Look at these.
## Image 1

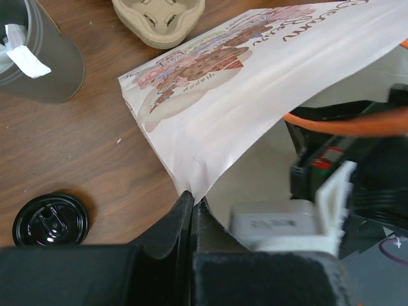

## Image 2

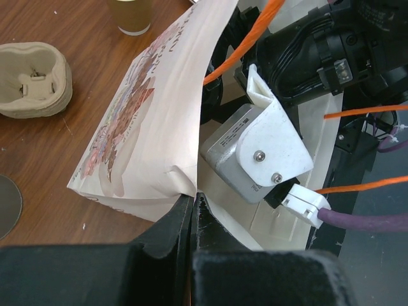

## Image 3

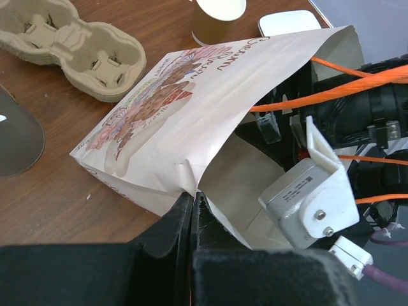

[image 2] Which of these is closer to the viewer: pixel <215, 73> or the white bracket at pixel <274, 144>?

white bracket at pixel <274, 144>

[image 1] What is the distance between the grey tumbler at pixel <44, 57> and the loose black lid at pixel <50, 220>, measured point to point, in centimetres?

22.5

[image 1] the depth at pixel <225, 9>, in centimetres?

39.1

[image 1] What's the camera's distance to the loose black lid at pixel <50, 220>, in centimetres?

34.7

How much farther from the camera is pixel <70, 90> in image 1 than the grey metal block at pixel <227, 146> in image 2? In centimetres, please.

21.8

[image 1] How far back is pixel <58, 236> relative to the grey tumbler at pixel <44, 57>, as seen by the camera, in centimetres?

10.8

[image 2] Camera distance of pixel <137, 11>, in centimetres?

39.8

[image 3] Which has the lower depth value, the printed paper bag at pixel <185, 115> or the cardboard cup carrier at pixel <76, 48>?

printed paper bag

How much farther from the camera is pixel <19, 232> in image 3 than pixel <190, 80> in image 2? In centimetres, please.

18.7

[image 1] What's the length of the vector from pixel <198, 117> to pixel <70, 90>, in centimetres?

26.5

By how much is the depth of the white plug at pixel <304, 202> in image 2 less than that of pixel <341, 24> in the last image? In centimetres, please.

49.8

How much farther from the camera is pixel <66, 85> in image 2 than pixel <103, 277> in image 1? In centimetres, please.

32.0

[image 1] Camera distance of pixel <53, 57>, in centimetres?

25.4

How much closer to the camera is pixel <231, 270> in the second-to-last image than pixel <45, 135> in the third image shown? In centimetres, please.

34.0

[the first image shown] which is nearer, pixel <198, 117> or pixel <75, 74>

pixel <198, 117>

